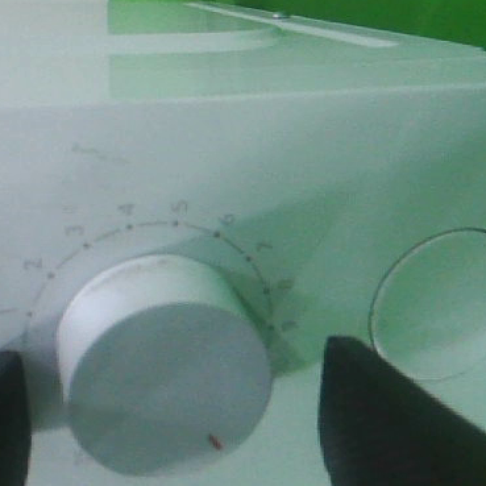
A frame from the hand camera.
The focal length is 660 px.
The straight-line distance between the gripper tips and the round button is 2.5 in.
